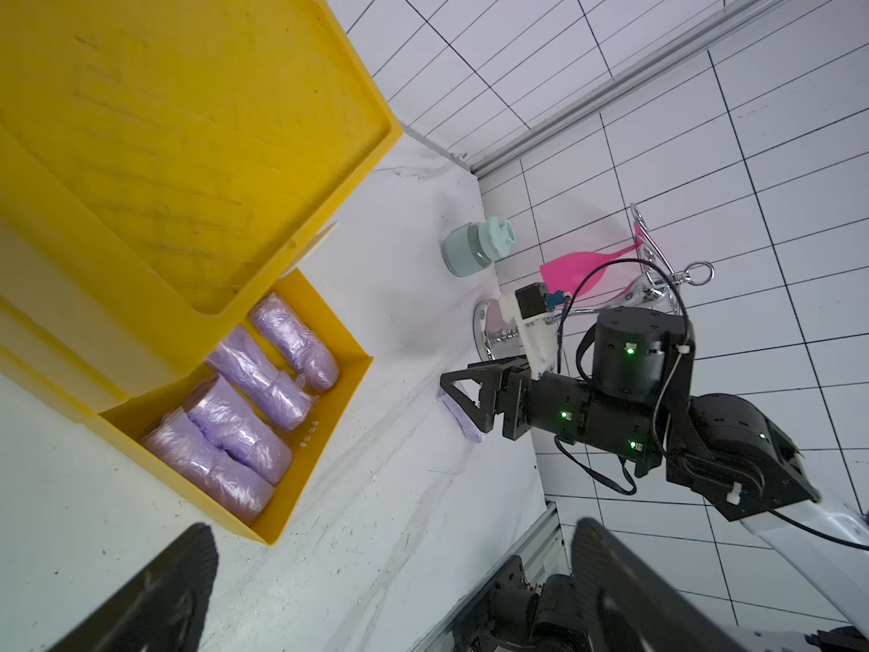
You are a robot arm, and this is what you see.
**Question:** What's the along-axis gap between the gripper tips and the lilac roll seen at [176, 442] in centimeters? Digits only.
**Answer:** 13.8

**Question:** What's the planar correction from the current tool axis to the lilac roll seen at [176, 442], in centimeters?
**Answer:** 14.9 left, 10.1 down

